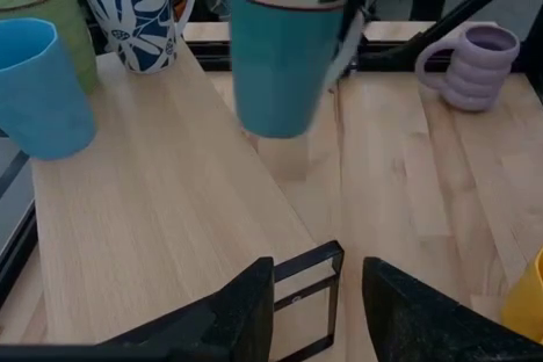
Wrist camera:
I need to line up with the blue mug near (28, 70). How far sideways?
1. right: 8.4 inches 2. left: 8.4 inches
2. left: 8.4 inches
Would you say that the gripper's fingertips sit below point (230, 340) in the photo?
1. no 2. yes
1. no
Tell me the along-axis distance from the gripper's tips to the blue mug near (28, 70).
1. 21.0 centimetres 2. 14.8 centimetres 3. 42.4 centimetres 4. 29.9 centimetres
1. 21.0 centimetres
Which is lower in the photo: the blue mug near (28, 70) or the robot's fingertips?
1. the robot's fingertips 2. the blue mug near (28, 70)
1. the robot's fingertips
